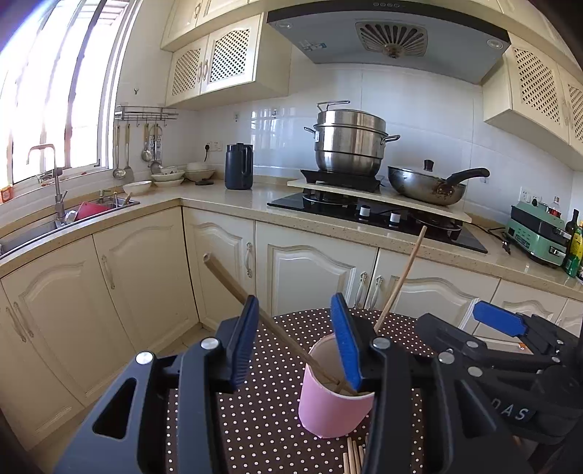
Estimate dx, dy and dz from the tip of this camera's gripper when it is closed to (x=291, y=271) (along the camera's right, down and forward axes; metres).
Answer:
(-0.007, 0.057, 0.617)

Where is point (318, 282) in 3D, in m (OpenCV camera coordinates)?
(0.079, 0.124, 0.714)

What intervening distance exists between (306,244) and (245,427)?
54.9 centimetres

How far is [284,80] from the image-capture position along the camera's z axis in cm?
100.7

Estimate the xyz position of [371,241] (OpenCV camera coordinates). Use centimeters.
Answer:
(21.3, -0.6, 58.6)

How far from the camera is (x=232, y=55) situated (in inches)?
31.97

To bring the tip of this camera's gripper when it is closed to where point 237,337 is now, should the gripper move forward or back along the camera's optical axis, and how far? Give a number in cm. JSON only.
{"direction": "back", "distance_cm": 4.7}

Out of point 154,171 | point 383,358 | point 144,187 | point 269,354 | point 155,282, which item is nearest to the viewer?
point 383,358

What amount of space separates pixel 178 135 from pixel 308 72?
95.6 centimetres

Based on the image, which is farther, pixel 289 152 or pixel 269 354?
pixel 289 152

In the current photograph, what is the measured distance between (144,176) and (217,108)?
0.68 metres

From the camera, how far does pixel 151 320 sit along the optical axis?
2.732 feet

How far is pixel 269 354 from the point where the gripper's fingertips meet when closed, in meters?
0.22

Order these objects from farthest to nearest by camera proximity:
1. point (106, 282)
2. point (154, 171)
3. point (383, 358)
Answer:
1. point (154, 171)
2. point (106, 282)
3. point (383, 358)

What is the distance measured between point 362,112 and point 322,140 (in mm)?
184

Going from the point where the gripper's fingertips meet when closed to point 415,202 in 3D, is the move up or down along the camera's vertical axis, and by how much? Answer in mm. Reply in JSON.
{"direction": "up", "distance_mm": 170}

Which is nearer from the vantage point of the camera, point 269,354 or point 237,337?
point 237,337

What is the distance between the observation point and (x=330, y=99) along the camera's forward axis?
100.4 cm

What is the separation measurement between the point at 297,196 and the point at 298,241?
11.70 inches

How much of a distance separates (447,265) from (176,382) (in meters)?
0.64

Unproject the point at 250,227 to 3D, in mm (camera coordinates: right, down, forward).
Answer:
(-147, -57, 761)

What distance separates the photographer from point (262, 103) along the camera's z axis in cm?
117.0

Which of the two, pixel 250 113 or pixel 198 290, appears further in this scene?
pixel 250 113

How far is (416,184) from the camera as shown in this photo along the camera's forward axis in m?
0.63

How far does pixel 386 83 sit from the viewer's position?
846 millimetres

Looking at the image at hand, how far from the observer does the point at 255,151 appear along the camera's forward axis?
1.32m

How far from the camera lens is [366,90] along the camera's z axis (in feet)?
2.97
